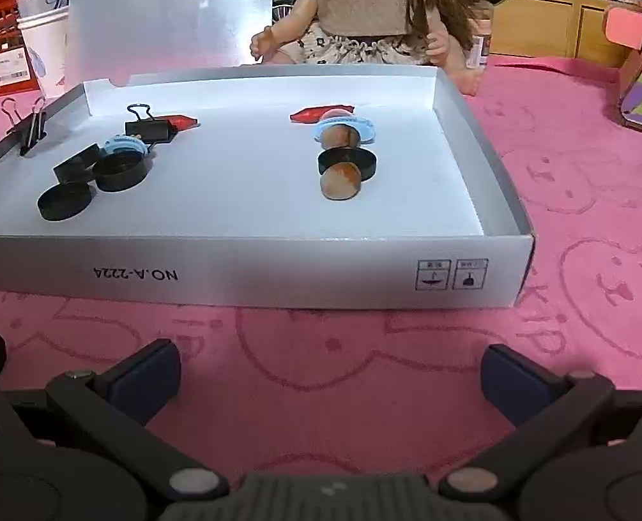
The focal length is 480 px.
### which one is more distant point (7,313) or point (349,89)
point (349,89)

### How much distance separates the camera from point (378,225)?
228 millimetres

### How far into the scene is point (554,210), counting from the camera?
240 millimetres

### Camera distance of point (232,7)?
417 millimetres

